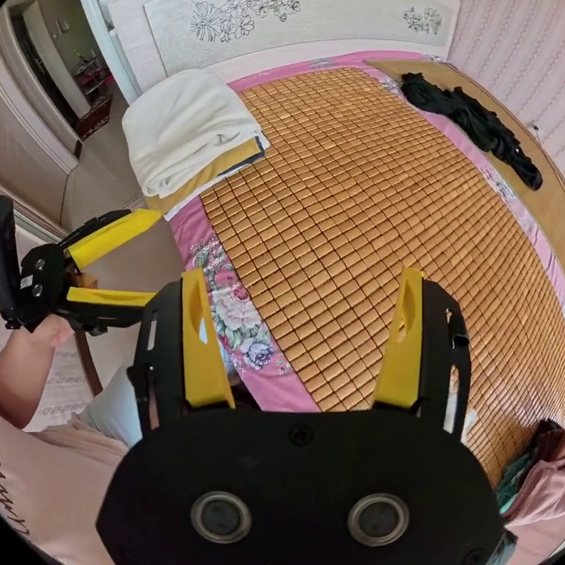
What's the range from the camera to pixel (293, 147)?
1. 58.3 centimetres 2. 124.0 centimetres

1

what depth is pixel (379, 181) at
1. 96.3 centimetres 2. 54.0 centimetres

2

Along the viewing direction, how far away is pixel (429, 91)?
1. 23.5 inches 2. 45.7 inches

1

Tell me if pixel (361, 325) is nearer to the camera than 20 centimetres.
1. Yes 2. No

2

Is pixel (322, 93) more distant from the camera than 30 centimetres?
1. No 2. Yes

2

